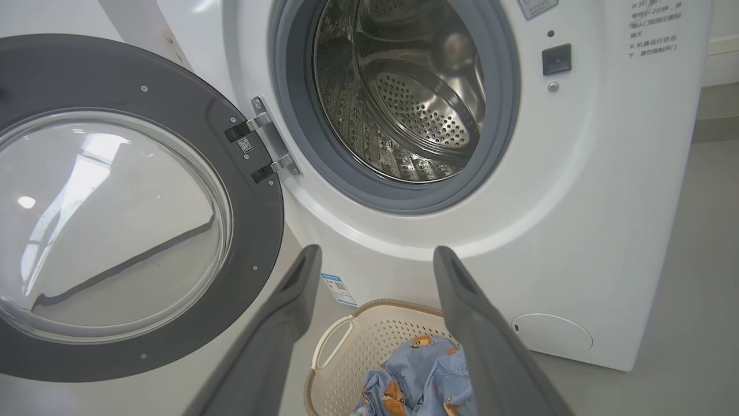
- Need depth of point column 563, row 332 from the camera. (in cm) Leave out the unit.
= 38.9
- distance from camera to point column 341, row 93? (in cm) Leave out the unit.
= 60.5
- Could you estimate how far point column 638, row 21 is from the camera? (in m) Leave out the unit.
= 0.180
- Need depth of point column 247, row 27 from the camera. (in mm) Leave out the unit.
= 363
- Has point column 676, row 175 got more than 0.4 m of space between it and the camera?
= no
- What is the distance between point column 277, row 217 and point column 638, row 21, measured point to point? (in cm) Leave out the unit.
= 46.9
